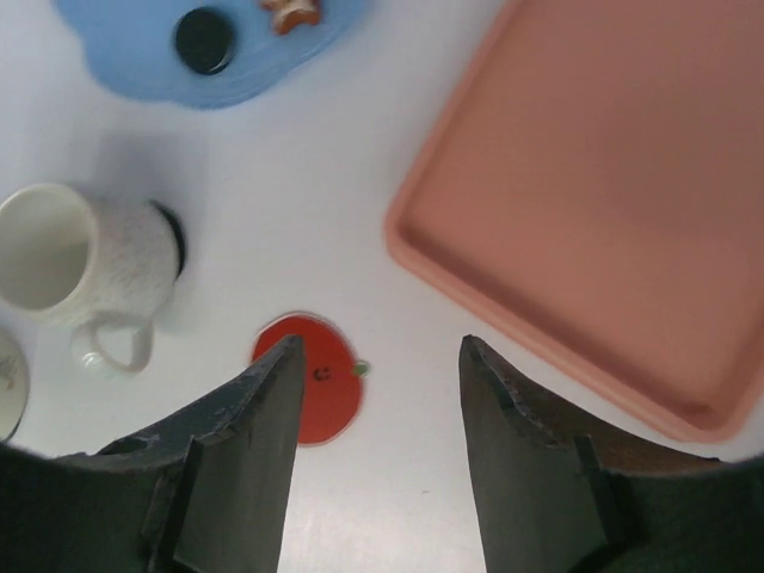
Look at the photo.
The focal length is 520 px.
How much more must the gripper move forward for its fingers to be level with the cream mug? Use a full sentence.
The approach depth from the fingertips to the cream mug is about 4.5 inches.
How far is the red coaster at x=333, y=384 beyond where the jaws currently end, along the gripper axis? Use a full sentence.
For the fingertips to be even with the red coaster, the arm must advance 3.3 inches.
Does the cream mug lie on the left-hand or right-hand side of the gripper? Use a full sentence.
Horizontally, the cream mug is offset from the gripper to the left.
